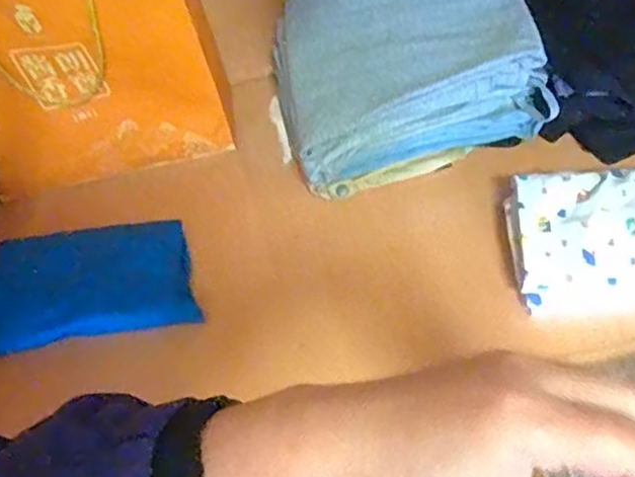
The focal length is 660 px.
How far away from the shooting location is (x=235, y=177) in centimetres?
93.6

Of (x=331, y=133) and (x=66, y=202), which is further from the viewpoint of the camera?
(x=66, y=202)

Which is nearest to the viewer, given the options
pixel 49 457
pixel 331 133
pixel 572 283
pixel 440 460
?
pixel 440 460

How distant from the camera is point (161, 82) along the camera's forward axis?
32.66 inches

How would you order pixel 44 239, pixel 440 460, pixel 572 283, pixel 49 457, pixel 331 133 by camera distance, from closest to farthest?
pixel 440 460, pixel 49 457, pixel 572 283, pixel 331 133, pixel 44 239

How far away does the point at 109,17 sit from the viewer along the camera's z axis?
74.3 cm

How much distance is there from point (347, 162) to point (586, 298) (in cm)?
31.9

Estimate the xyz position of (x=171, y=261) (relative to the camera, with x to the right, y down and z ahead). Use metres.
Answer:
(-0.172, 0.028, 0.801)

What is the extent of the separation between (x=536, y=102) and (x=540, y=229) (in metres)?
0.192

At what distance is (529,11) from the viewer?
0.834 m

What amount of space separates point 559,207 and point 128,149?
0.553m

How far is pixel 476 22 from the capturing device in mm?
830

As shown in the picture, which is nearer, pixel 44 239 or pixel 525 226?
pixel 525 226

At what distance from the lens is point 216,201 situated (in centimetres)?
94.3

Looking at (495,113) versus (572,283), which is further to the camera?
(495,113)

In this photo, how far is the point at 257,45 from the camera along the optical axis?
98.0 centimetres

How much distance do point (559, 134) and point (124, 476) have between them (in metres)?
0.735

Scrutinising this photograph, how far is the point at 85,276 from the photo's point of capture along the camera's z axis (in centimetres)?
80.8

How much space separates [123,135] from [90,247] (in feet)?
0.496

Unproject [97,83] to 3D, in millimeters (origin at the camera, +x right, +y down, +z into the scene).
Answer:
(-264, -187, 820)

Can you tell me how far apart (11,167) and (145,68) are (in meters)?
0.225

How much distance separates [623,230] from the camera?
0.701 metres

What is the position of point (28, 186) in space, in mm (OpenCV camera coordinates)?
(-375, -68, 895)
